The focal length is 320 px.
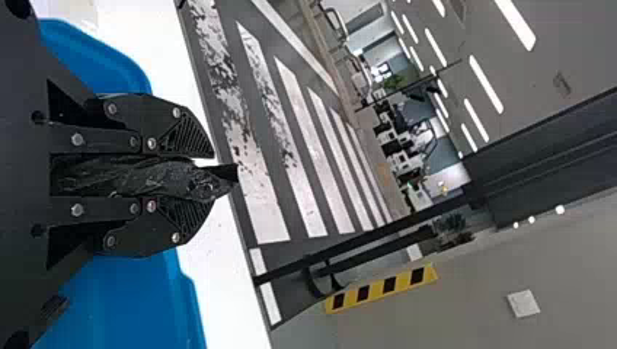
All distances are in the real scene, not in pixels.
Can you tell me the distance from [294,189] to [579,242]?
6.099 feet

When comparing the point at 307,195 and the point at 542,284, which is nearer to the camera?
the point at 542,284

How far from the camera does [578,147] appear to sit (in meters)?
1.144

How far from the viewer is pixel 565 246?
1703mm

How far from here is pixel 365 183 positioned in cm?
537.0

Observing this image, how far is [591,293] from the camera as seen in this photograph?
163.3 cm

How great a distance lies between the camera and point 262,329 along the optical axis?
0.395 m

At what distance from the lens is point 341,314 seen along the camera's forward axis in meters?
2.162

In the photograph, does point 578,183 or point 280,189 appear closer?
point 578,183

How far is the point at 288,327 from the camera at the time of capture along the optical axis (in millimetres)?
1712

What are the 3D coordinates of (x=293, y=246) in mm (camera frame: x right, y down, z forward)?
(-140, 509, 2188)

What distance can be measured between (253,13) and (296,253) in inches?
115.91

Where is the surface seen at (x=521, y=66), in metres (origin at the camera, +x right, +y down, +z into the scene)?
(2.782, -1.431, 4.188)

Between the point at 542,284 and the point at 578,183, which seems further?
the point at 542,284

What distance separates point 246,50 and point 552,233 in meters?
2.766

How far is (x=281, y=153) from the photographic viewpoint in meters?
2.692

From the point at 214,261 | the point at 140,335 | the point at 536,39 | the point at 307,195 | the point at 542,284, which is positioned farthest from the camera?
the point at 536,39

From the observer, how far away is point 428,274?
77.70 inches

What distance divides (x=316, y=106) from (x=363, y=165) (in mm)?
1866

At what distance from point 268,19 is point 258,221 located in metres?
3.312

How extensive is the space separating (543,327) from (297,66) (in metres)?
4.010

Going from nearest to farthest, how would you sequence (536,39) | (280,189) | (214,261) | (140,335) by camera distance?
(140,335), (214,261), (280,189), (536,39)

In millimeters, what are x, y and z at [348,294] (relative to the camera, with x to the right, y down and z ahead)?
(242, 841, 2181)
